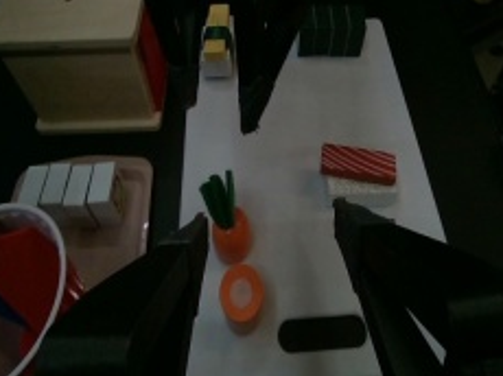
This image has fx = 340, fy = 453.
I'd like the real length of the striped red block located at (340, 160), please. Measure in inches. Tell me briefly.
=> 2.8 in.
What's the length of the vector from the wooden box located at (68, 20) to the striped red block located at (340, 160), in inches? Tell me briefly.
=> Just about 11.4 in.
